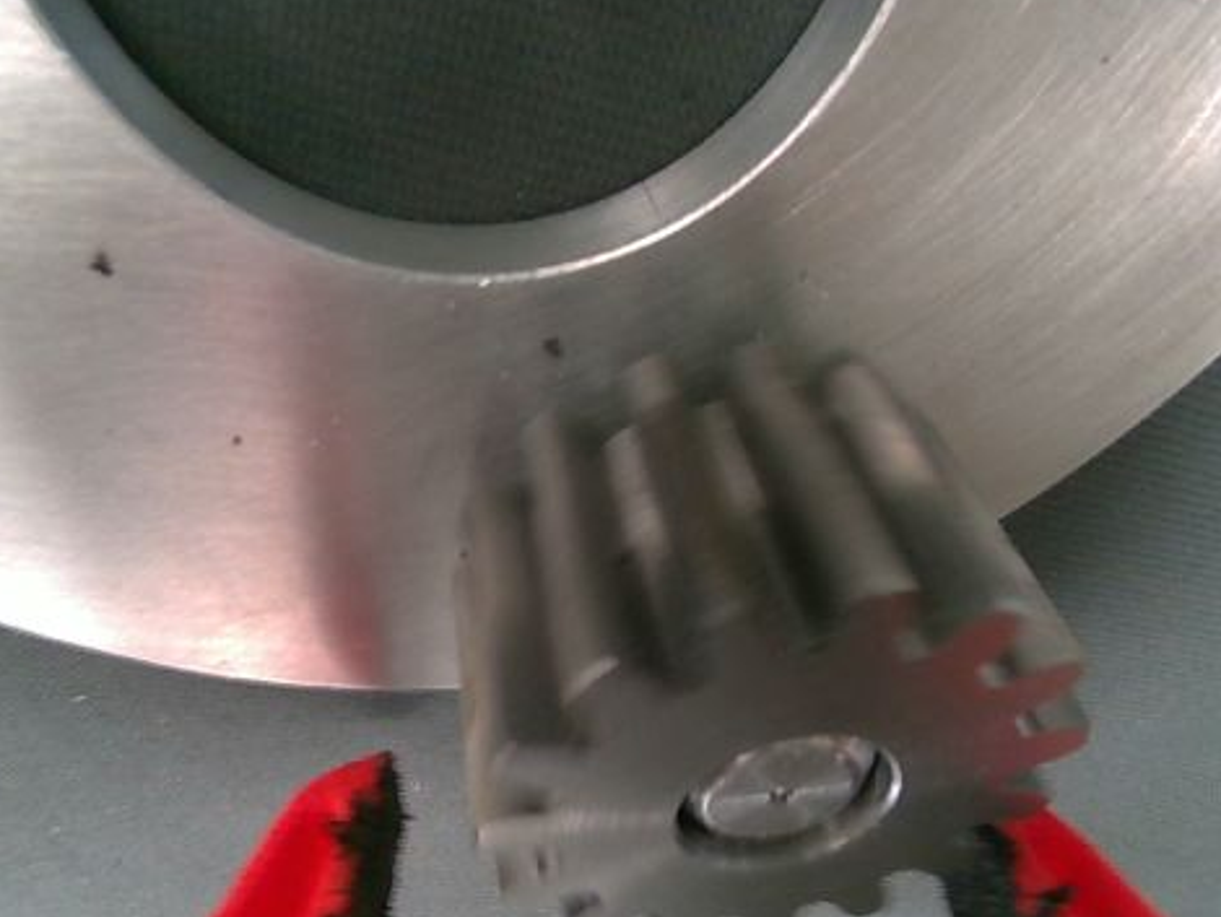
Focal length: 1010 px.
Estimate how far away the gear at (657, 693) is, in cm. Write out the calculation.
Physical size ≈ 4.1 cm
Endpoints: (471, 801), (981, 506)
Size in pixels = sqrt((981 - 471)^2 + (801 - 506)^2) = 589 px
Depth = focal length * physical size / size in pixels = 1010 * 4.1 / 589 = 7.0 cm
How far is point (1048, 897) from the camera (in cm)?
7.5
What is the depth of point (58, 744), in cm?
10.3
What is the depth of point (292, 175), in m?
0.065
